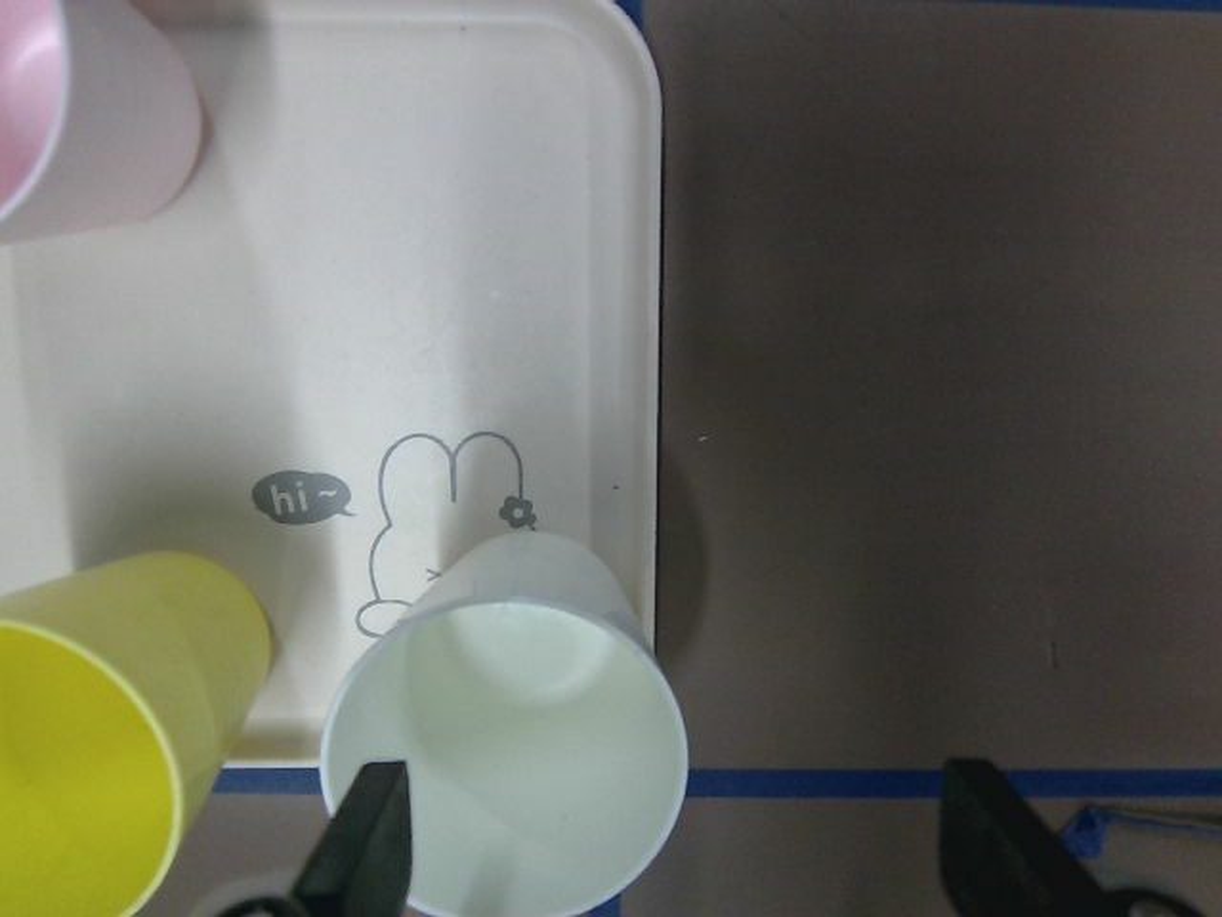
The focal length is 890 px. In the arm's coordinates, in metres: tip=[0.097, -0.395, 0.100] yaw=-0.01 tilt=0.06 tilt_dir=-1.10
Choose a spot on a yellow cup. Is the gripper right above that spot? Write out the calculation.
Yellow cup: at (105, 734)
Where the gripper would land: (671, 711)
Offset right in the image ~ -0.149 m
Offset up in the image ~ -0.024 m
Image right, in the arm's axes = (cos(yaw), sin(yaw)) = (cos(-0.01), sin(-0.01)) = (1.000, -0.010)
Image up, in the arm's axes = (-sin(yaw), cos(yaw)) = (0.010, 1.000)
Move = offset right * image right + offset up * image up = -0.149 * (1.000, -0.010) + (-0.024) * (0.010, 1.000) = (-0.149, -0.023) m
Goal = tip + move = (0.097, -0.395) + (-0.149, -0.023) = (-0.052, -0.418) m
Length of the move = sqrt((-0.149)**2 + (-0.023)**2) = 0.151 m
Lined up (within 0.02 m)? 0.151 >= 0.02, so no
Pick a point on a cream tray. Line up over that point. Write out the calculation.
Cream tray: at (556, 230)
Where the gripper would land: (671, 711)
Offset right in the image ~ -0.025 m
Offset up in the image ~ 0.107 m
Image right, in the arm's axes = (cos(yaw), sin(yaw)) = (cos(-0.01), sin(-0.01)) = (1.000, -0.010)
Image up, in the arm's axes = (-sin(yaw), cos(yaw)) = (0.010, 1.000)
Move = offset right * image right + offset up * image up = -0.025 * (1.000, -0.010) + 0.107 * (0.010, 1.000) = (-0.024, 0.107) m
Goal = tip + move = (0.097, -0.395) + (-0.024, 0.107) = (0.073, -0.288) m
Length of the move = sqrt((-0.024)**2 + 0.107**2) = 0.110 m
Lined up before the move (within 0.02 m)? 0.110 >= 0.02, so no
